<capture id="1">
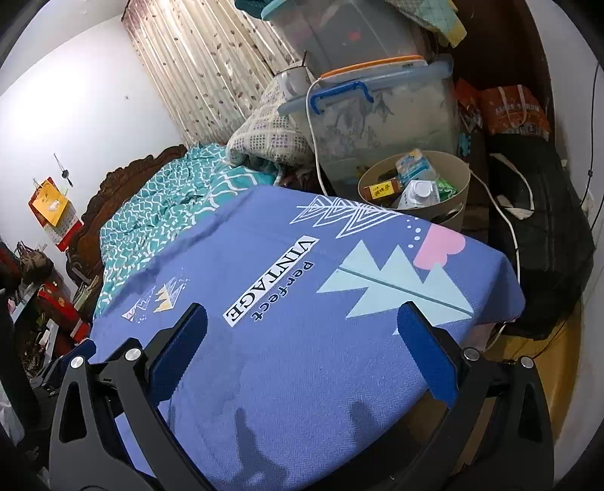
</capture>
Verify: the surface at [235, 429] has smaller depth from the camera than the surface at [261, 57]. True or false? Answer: True
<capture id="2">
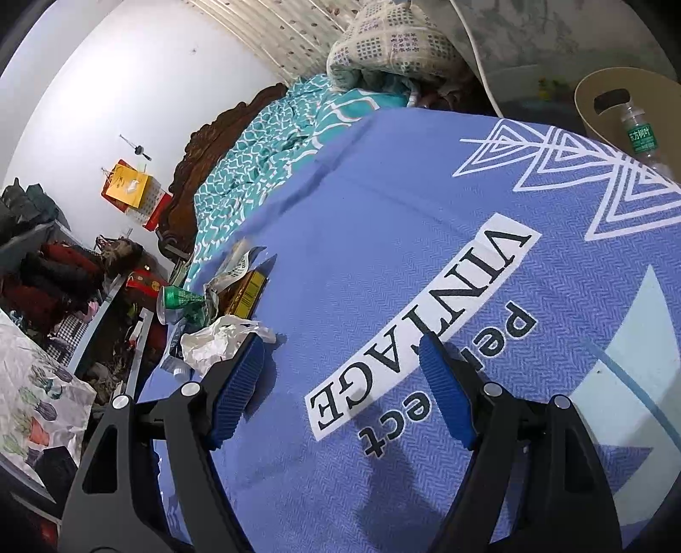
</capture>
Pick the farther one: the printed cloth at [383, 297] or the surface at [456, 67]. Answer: The surface at [456, 67]
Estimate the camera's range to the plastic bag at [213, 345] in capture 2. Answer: ~19.2 cm
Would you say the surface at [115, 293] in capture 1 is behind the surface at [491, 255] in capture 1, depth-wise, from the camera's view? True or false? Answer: True
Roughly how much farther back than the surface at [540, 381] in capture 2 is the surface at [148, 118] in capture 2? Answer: ~141.6 cm
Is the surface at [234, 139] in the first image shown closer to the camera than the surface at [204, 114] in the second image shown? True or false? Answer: True
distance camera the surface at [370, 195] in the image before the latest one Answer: ~37.0 cm
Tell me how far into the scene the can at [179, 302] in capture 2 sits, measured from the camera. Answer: ~30.1 cm
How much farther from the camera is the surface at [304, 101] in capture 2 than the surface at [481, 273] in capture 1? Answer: 134.8 cm
